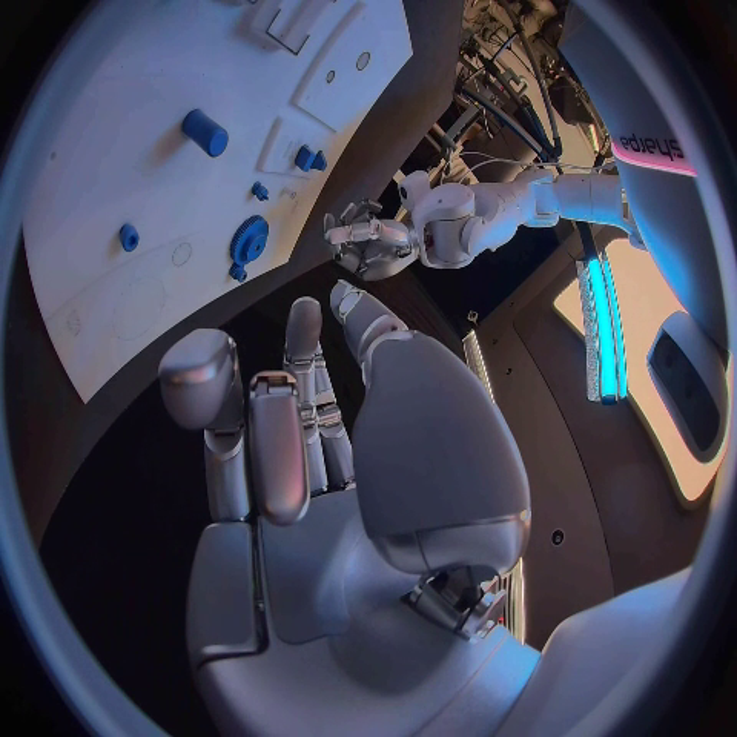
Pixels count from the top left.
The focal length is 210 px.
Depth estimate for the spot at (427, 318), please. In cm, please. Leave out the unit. 219
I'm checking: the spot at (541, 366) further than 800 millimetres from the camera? yes
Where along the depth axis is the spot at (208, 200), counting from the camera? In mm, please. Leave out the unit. 143
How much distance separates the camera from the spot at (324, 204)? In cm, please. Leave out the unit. 39
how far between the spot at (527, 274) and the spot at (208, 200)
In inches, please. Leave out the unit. 133
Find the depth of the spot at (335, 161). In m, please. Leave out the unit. 0.28
